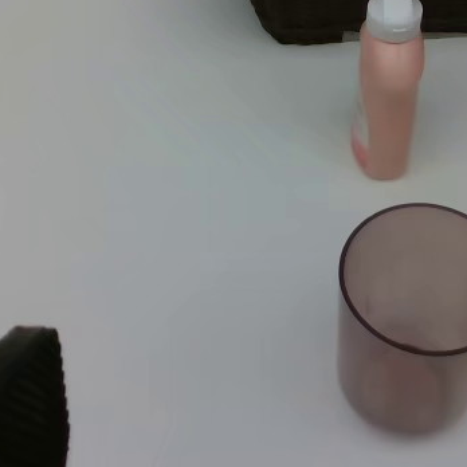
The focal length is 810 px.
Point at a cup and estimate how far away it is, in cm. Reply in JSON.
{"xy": [427, 278], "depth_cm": 36.9}
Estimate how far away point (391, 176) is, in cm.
46.8
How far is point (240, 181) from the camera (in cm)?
47.0
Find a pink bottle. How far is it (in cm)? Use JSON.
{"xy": [391, 38], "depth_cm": 40.7}
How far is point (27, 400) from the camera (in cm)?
10.7
